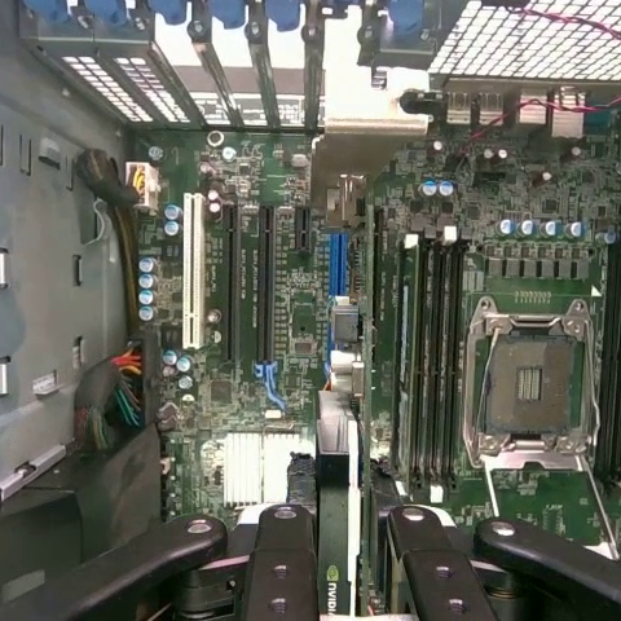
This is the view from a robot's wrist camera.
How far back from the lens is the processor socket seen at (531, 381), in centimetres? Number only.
30.2
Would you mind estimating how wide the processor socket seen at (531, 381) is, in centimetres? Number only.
7.9
